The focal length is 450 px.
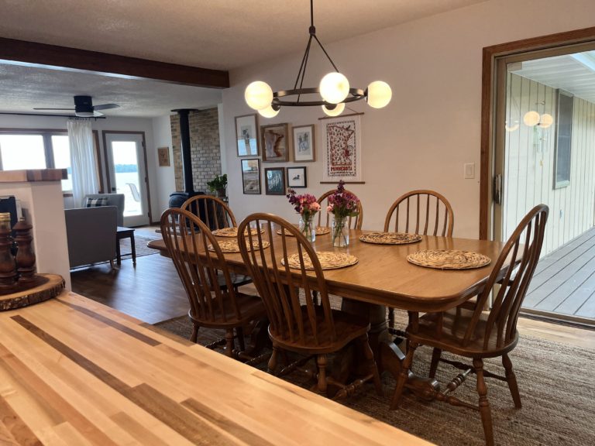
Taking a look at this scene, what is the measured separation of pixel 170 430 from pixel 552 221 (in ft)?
11.2

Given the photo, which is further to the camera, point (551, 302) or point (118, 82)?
point (118, 82)

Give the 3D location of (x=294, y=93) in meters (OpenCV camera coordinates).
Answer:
(-0.02, -0.67, 2.30)

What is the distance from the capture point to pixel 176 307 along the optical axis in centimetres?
391

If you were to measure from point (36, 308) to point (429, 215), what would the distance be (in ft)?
10.2

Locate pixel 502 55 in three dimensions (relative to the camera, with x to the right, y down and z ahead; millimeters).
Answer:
(1477, -1209, 3217)

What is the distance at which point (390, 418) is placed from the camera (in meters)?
2.08

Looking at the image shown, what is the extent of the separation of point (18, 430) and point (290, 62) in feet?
14.2

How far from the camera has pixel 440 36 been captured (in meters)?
3.46

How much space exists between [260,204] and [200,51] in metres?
1.74

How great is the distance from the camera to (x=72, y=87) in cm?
575

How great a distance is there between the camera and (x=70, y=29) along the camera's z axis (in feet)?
11.2

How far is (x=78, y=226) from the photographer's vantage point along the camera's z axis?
5.03 m

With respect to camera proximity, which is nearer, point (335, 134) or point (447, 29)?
point (447, 29)

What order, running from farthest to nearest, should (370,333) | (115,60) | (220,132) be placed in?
(220,132), (115,60), (370,333)

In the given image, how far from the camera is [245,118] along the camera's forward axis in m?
5.05

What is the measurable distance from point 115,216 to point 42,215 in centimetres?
409

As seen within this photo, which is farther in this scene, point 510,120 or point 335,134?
point 335,134

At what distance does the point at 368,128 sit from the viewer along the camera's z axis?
4.01 m

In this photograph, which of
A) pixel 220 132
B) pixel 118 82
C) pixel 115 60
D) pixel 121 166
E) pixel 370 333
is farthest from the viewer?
pixel 121 166

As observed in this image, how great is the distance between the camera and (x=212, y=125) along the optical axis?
8258mm

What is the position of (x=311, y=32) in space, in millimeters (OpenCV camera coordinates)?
(78, -1031, 2420)

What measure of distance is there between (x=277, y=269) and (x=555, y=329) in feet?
7.36
